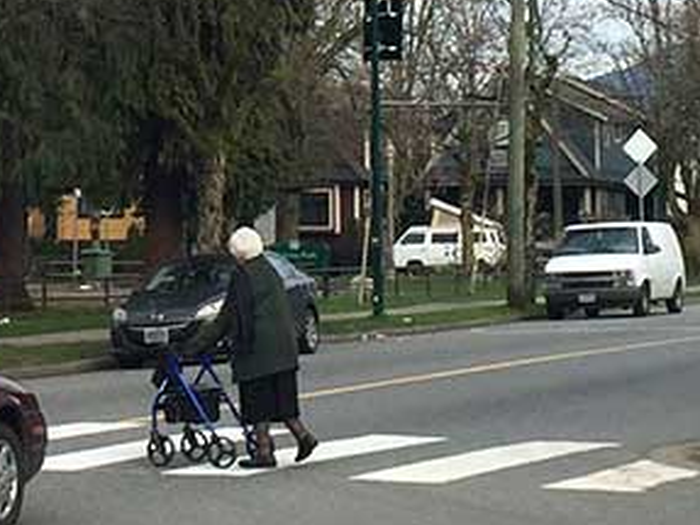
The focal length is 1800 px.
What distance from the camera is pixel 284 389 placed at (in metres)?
13.3

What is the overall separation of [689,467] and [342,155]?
55140mm

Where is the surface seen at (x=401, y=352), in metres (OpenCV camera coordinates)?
(0.75, 1.33, 26.68)

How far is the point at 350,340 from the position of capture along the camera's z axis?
100 ft

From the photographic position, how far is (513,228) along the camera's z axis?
123 feet

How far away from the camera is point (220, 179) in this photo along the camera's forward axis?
103 ft

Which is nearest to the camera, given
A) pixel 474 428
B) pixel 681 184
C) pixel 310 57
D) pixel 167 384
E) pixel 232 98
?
pixel 167 384

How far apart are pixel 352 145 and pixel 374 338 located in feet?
122

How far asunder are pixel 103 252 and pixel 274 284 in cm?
4627

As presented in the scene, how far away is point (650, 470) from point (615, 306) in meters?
24.0

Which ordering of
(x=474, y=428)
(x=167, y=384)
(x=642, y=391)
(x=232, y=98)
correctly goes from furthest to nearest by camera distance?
(x=232, y=98)
(x=642, y=391)
(x=474, y=428)
(x=167, y=384)

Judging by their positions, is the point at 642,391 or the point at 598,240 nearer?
the point at 642,391

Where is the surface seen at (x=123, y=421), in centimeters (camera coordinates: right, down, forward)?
(-213, 149, 1691)

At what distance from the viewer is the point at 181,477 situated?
13.0 meters

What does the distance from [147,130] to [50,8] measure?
8.81m

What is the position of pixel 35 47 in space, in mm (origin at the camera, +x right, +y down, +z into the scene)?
(-5641, -3851, 32097)

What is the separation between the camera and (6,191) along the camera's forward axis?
116ft

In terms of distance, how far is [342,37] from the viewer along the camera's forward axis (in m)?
42.1

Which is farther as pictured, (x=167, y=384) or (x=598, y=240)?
(x=598, y=240)

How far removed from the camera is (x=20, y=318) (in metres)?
33.2

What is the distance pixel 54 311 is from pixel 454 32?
25766 millimetres

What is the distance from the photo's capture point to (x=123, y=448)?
1476 cm

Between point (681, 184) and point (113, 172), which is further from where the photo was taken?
point (681, 184)
